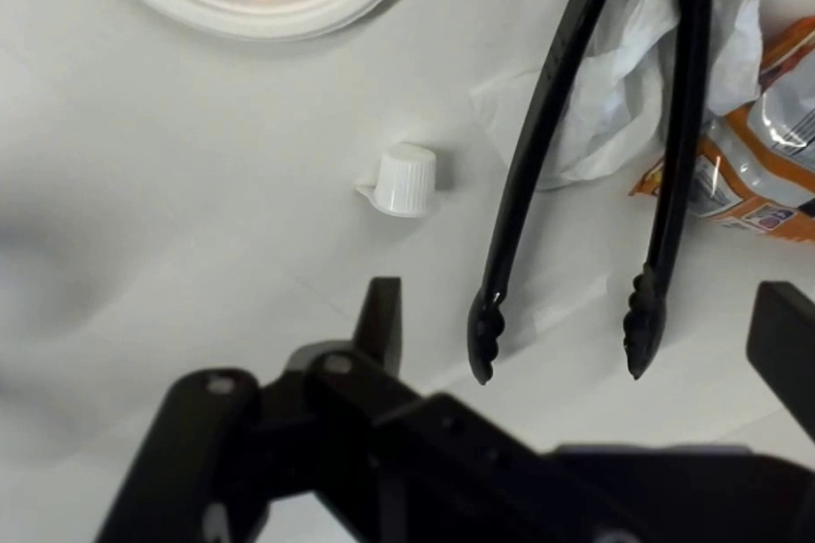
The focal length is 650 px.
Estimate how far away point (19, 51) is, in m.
0.291
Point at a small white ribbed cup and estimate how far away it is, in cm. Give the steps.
Pixel: (400, 197)
Edges: (391, 215), (409, 144)
Size in pixels = √((409 - 391)² + (215 - 144)²) = 73 px
Physical size ≈ 3.6 cm
Distance = focal length · physical size / size in pixels = 650 · 3.6 / 73 = 32.1 cm
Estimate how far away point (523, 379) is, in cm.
45.4
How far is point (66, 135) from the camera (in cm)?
31.8
